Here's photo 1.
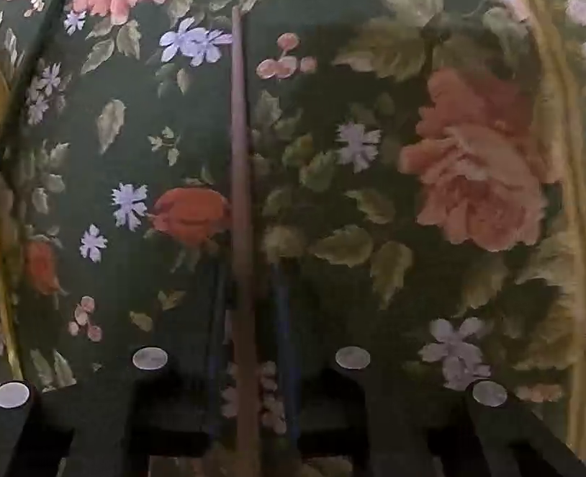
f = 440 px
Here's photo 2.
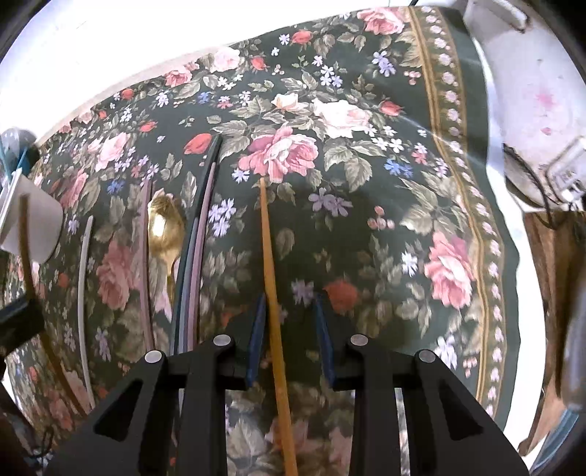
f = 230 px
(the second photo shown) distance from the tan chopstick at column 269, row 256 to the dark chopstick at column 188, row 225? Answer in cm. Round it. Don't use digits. Seven centimetres.
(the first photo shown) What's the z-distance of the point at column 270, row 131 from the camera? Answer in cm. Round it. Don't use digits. Thirteen centimetres.
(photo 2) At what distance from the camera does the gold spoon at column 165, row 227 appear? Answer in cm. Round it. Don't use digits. Fourteen centimetres.
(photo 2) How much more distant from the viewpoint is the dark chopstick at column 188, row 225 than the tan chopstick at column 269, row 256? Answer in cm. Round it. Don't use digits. Two centimetres.
